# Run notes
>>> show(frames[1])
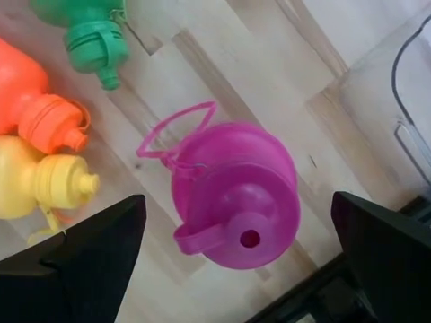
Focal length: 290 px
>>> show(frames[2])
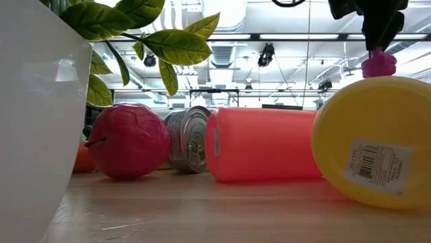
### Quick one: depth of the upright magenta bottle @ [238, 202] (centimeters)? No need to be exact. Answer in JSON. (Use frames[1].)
{"answer_cm": 11}

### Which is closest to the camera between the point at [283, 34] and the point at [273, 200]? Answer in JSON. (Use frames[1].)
{"answer": "point at [273, 200]"}

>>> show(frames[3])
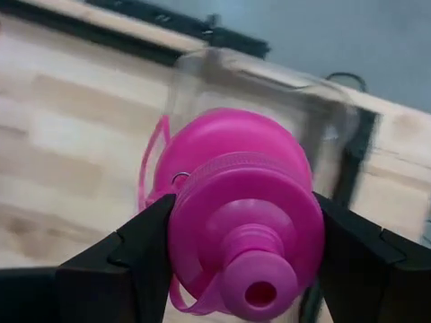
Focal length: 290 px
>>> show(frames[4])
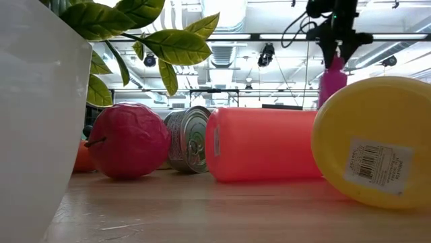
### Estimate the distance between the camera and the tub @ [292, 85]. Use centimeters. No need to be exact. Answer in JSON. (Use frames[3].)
{"answer_cm": 37}

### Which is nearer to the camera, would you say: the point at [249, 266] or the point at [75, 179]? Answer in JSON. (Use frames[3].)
{"answer": "point at [249, 266]"}

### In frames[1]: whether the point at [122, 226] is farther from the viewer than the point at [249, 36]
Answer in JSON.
{"answer": false}

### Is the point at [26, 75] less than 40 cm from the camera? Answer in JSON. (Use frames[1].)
{"answer": true}

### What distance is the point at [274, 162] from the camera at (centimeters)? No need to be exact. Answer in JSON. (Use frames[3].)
{"answer_cm": 9}

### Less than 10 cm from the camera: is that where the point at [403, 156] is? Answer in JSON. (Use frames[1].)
{"answer": false}

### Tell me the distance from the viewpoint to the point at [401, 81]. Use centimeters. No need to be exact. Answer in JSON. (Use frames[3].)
{"answer_cm": 128}

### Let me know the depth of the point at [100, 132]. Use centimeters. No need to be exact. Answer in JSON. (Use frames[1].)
{"answer_cm": 29}

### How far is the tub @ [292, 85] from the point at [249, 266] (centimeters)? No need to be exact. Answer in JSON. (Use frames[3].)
{"answer_cm": 33}

